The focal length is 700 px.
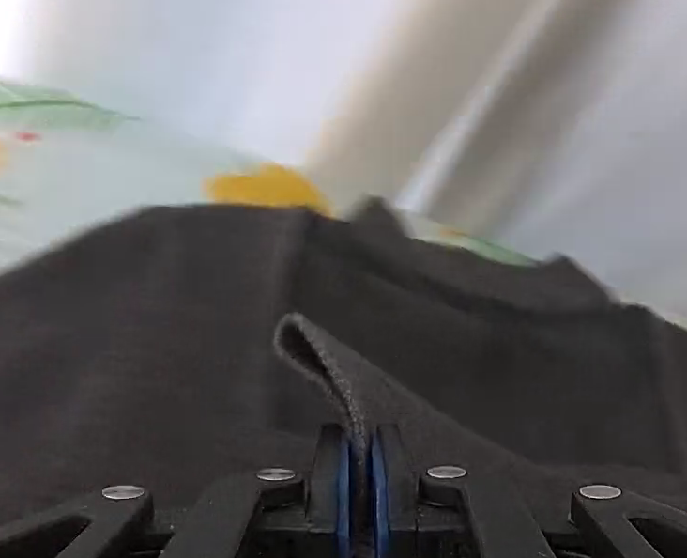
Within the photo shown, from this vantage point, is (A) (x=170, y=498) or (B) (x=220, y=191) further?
(B) (x=220, y=191)

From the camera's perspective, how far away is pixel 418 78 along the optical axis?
1.087 ft

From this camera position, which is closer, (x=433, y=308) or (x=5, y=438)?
(x=5, y=438)

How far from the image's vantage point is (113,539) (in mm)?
80

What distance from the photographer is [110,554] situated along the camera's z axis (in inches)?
3.09

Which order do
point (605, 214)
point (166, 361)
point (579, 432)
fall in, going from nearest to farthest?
point (166, 361), point (579, 432), point (605, 214)

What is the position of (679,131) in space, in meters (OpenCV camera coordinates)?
(0.193, -0.084, 0.368)

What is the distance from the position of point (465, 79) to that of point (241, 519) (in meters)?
0.292

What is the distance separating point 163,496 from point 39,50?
25.7cm

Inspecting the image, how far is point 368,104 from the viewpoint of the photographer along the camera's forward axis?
1.115 ft

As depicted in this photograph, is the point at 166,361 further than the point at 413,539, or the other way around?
the point at 166,361

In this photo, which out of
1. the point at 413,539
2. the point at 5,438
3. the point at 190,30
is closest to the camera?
the point at 413,539

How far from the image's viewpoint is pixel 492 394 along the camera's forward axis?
298 mm

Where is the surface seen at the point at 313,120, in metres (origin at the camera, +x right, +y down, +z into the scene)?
(-0.015, -0.082, 0.358)

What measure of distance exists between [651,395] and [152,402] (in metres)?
0.254

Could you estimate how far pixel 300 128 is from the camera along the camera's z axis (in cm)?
36.3

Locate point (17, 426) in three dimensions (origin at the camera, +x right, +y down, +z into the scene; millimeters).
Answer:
(-106, 48, 209)

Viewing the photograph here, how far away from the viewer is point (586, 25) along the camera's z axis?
1.072ft

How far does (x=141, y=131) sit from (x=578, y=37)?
23.0 centimetres

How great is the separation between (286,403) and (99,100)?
212mm

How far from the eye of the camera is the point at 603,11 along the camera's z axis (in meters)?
0.323

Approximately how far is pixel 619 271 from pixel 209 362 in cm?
30.4

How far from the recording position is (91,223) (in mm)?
294
